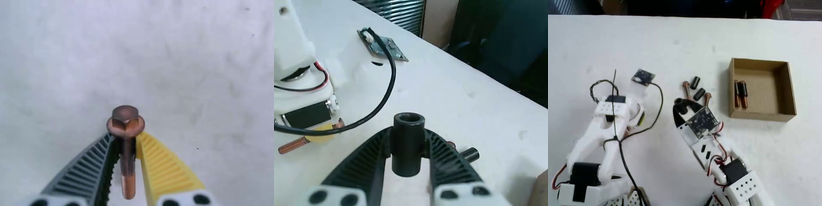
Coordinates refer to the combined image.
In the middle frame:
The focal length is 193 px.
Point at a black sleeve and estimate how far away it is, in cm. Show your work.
Position in the image: (407, 143)
Opposite edges: (408, 112), (408, 177)
Apparent size = 177 − 112 = 65 px
Physical size ≈ 4.2 cm
Depth = focal length × physical size / apparent size = 193 × 4.2 / 65 = 12.5 cm
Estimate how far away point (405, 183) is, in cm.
23.6
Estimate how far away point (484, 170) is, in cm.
27.6
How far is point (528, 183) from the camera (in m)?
0.28
